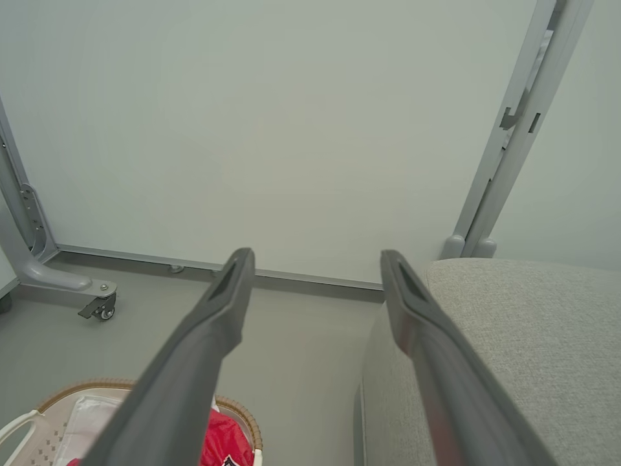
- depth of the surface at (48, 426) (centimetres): 38.8
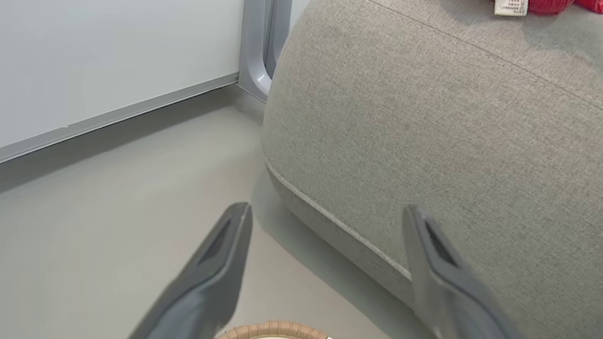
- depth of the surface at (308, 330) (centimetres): 26.7
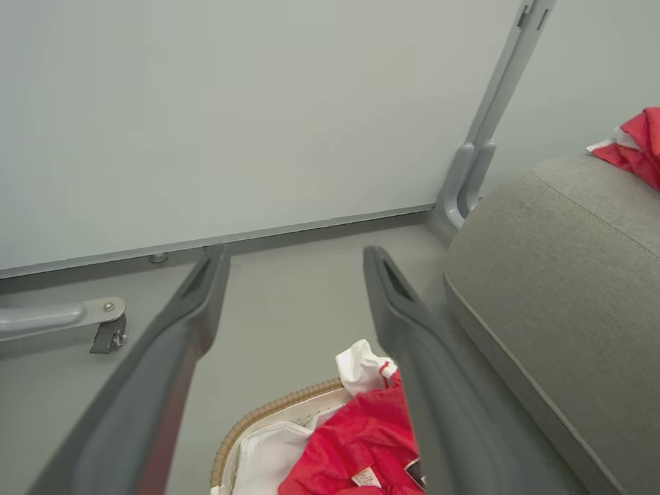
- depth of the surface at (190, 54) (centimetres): 41.6
